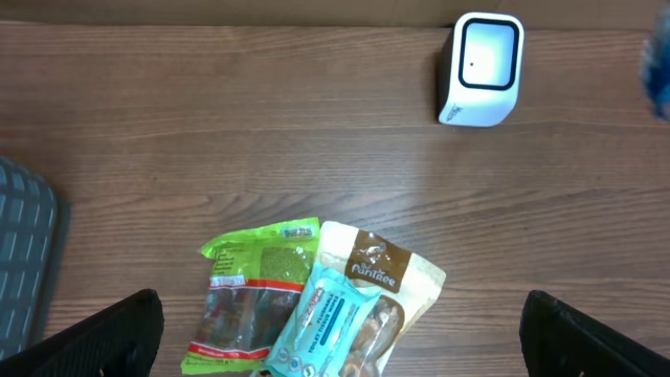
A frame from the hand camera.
<question>Tell me how far the end effector's fingertips are from the white scanner at x=479, y=62. Reply in plain English.</question>
<answer>It's 417 mm.</answer>
<question>is the tan bag at x=375, y=263 left of the jaws</question>
<answer>No.</answer>
<question>How far forward must the end effector still travel before its fingertips come level with the packet at x=336, y=304? Reply in plain English.</question>
<answer>It's 197 mm.</answer>
<question>How far does the hand need to go straight ahead to be even with the tan bag at x=375, y=263? Reply in plain English.</question>
<answer>Close to 258 mm.</answer>
